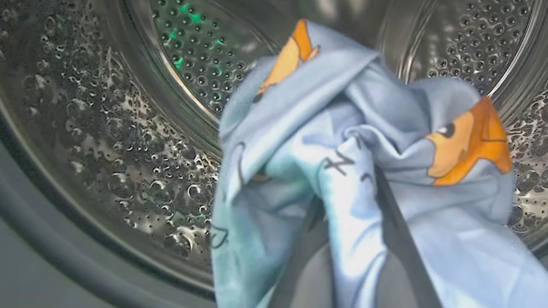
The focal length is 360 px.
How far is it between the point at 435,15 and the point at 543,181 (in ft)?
0.691

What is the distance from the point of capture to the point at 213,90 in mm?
469

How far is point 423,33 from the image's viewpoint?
0.392m

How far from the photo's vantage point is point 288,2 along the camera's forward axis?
1.307ft

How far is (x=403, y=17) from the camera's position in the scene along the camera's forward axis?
0.385m

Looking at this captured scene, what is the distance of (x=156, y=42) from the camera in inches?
17.75

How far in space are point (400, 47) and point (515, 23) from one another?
13.3cm

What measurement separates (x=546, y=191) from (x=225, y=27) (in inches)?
14.71

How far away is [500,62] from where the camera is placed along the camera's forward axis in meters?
0.388

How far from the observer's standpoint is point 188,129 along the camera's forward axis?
1.514 ft

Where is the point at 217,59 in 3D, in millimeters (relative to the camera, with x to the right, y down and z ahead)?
(-65, -114, 450)

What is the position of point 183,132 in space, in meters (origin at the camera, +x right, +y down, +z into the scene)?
(-0.103, -0.026, 0.455)

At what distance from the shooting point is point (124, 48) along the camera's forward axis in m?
0.418

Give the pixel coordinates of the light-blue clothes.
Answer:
[479, 263]

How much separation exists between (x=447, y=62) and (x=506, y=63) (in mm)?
71
